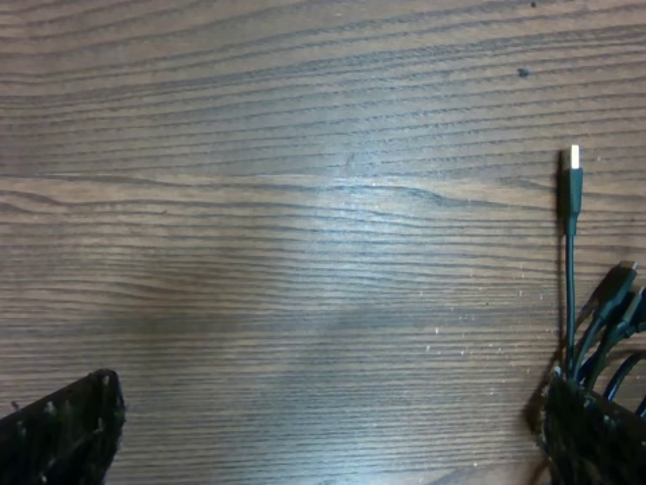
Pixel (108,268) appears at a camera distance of 8.9 inches.
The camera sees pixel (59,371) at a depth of 8.8 inches.
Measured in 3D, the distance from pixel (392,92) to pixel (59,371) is 8.9 inches.
